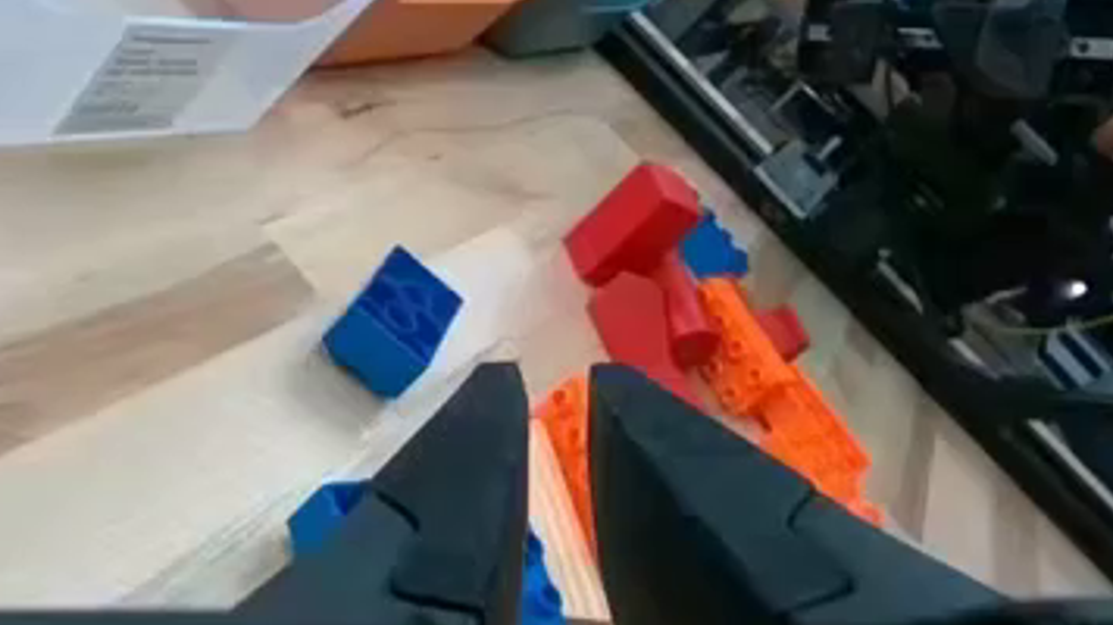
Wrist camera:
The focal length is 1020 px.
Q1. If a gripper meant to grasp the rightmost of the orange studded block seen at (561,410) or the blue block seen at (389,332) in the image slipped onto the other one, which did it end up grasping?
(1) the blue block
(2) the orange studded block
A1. 1

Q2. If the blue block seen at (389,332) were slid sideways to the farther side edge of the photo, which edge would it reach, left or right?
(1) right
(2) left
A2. 1

